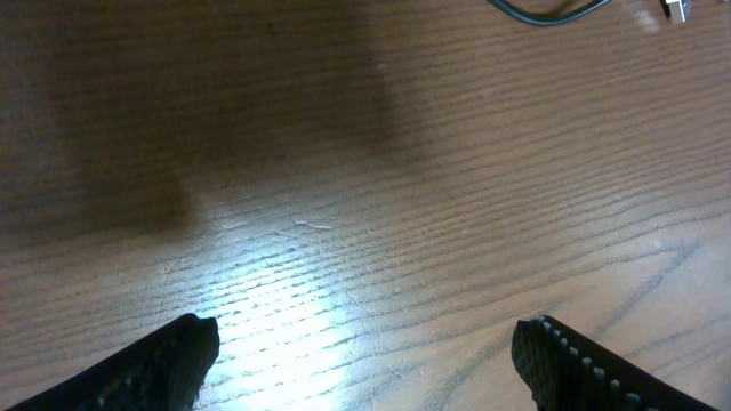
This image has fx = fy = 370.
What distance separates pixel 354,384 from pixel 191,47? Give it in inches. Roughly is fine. Approx. 6 in
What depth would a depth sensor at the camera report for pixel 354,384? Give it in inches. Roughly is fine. Approx. 6 in
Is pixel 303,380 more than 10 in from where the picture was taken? Nope
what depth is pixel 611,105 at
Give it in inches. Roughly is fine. Approx. 7 in
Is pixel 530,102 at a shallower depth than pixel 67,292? Nope
